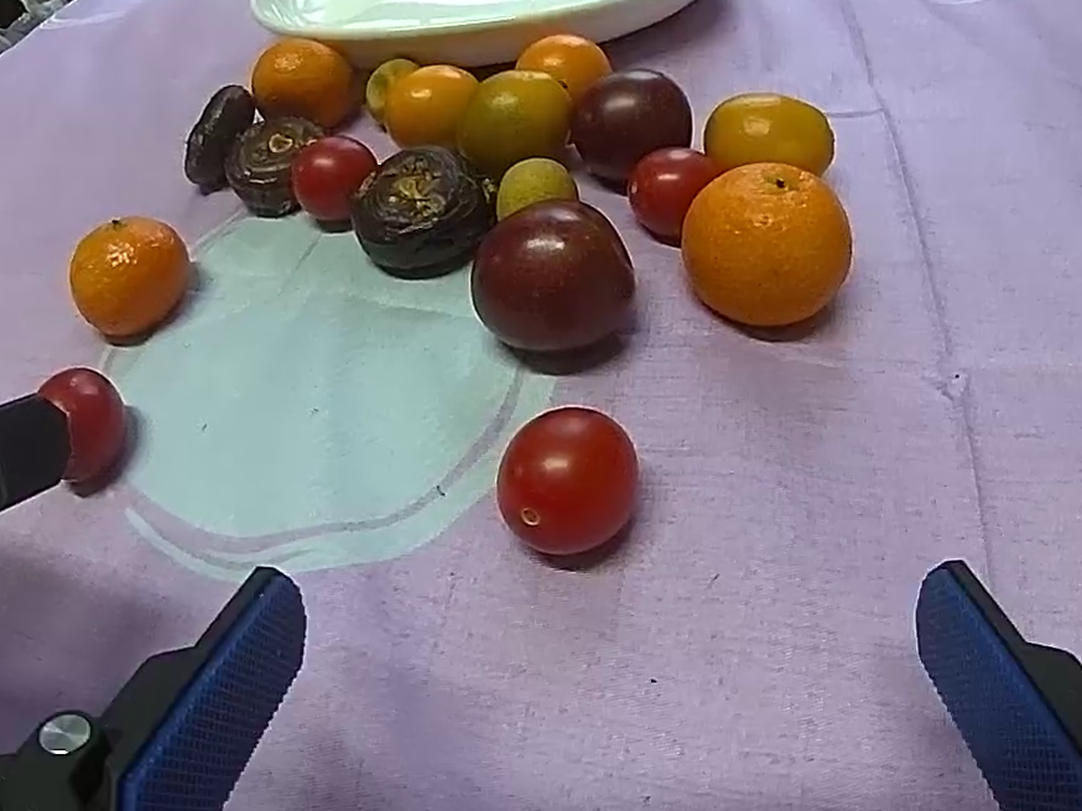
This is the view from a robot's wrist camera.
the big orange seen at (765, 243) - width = 4.4 cm
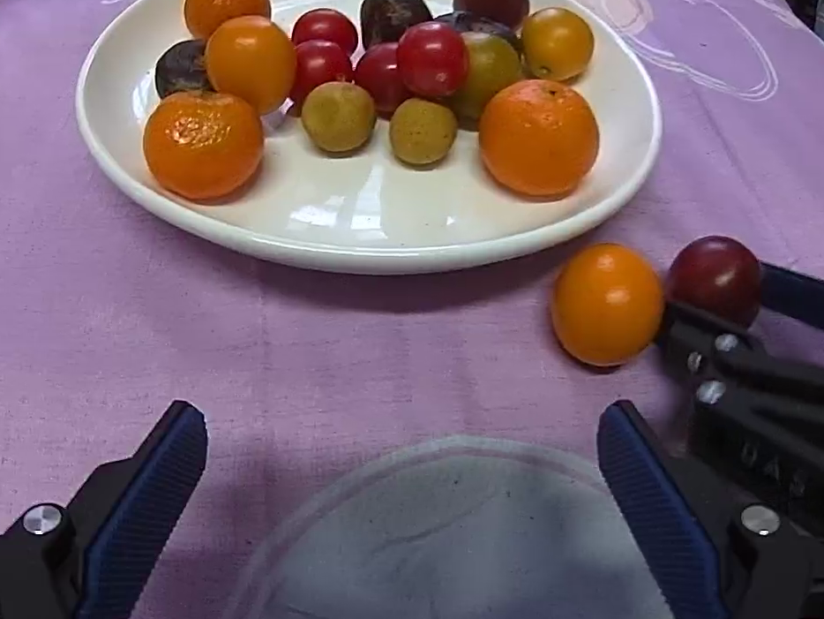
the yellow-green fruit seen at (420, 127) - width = 2.4 cm
